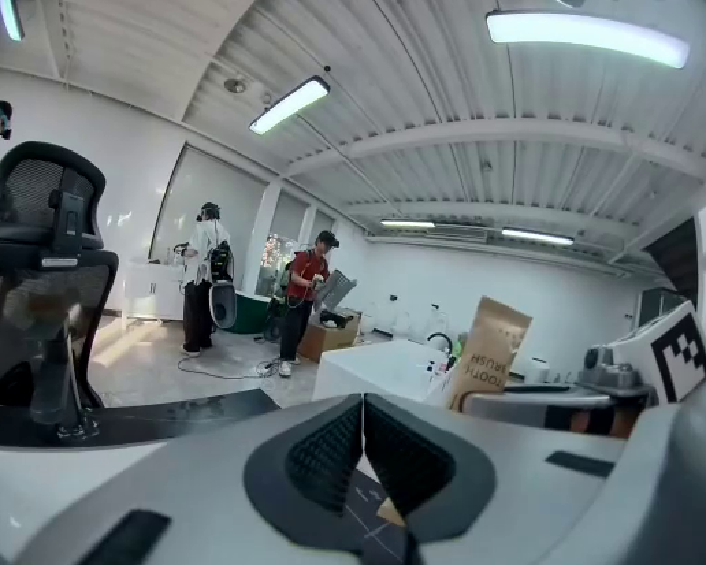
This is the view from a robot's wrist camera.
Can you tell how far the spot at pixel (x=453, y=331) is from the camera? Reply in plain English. Looking through the camera, the spot at pixel (x=453, y=331) is about 409.2 cm away.
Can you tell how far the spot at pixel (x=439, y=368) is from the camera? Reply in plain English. Looking through the camera, the spot at pixel (x=439, y=368) is about 126.4 cm away.
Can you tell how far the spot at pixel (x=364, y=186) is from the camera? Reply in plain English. Looking through the camera, the spot at pixel (x=364, y=186) is about 363.9 cm away.
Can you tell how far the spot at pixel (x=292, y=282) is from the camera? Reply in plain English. Looking through the camera, the spot at pixel (x=292, y=282) is about 209.7 cm away.
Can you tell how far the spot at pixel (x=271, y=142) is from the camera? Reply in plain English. Looking through the camera, the spot at pixel (x=271, y=142) is about 274.9 cm away.
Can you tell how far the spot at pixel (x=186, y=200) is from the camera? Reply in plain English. Looking through the camera, the spot at pixel (x=186, y=200) is about 248.1 cm away.
